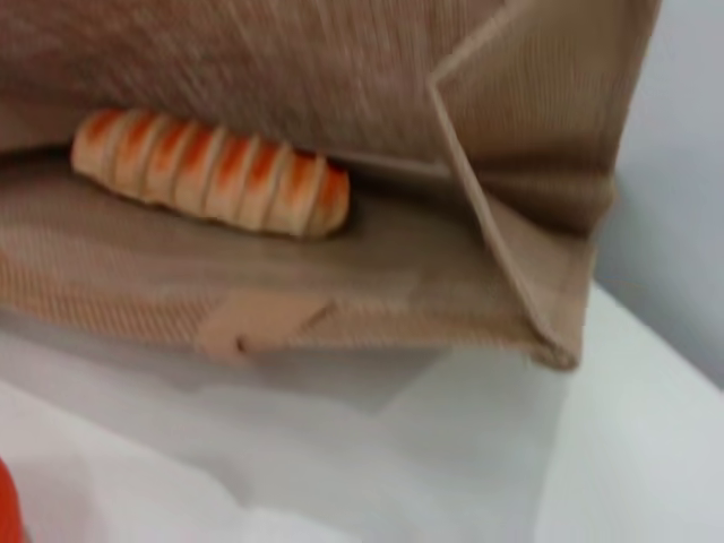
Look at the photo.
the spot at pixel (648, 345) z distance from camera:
0.34 metres.
